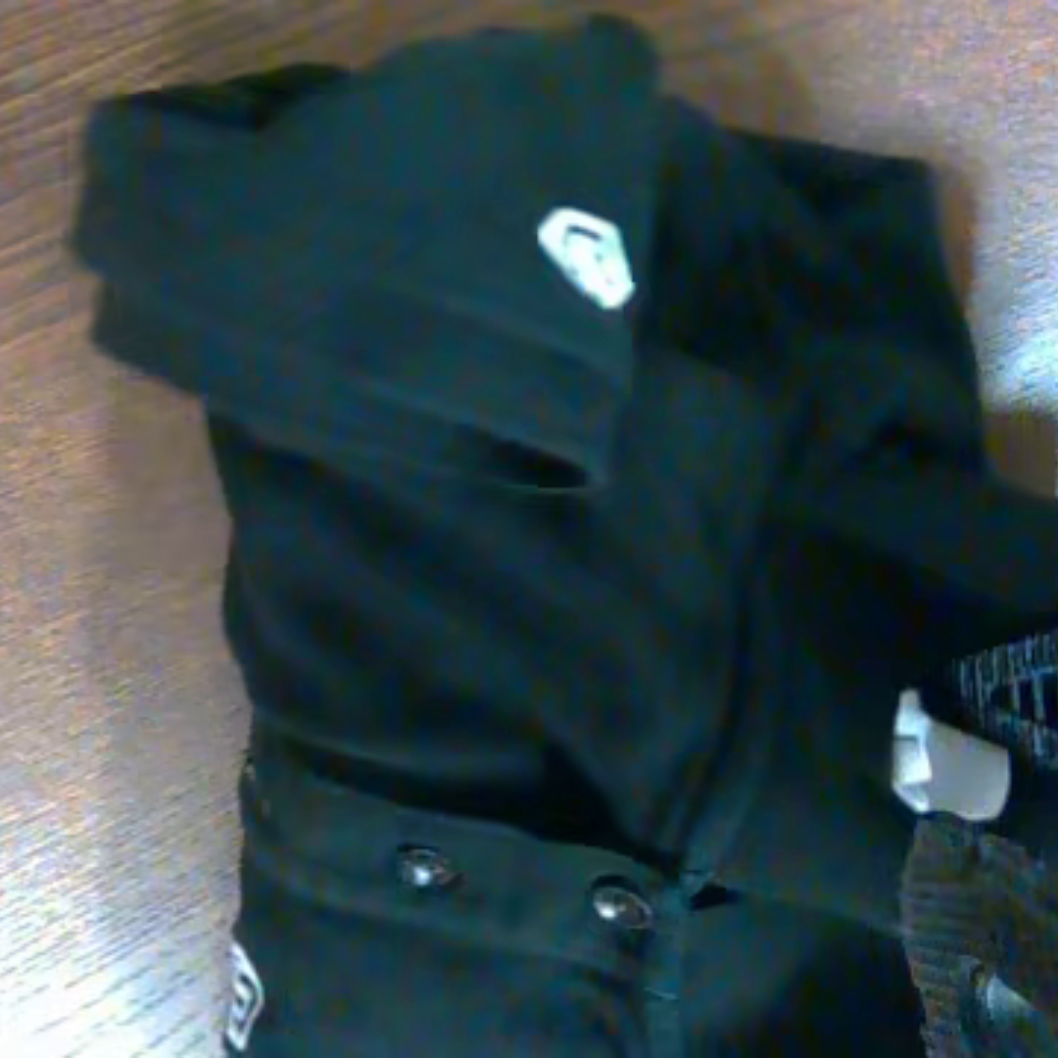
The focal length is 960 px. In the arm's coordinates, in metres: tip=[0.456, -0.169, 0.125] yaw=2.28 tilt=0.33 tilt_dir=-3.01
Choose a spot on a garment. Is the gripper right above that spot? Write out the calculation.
Garment: at (630, 527)
Spot straight below the gripper: (344, 591)
Error right in the picture ≈ 0.064 m
Error up in the picture ≈ 0.013 m
Picture right, in the arm's axes = (cos(yaw), sin(yaw)) = (cos(2.28), sin(2.28)) = (-0.651, 0.759)
Picture up, in the arm's axes = (-sin(yaw), cos(yaw)) = (-0.759, -0.651)
Move = error right × picture right + error up × picture up = 0.064 × (-0.651, 0.759) + 0.013 × (-0.759, -0.651) = (-0.052, 0.040) m
New position = tip + move = (0.456, -0.169) + (-0.052, 0.040) = (0.404, -0.129) m
Distance to move = √((-0.052)² + 0.040²) = 0.066 m
Lined up (within 0.02 m)? 0.066 ≥ 0.02, so no
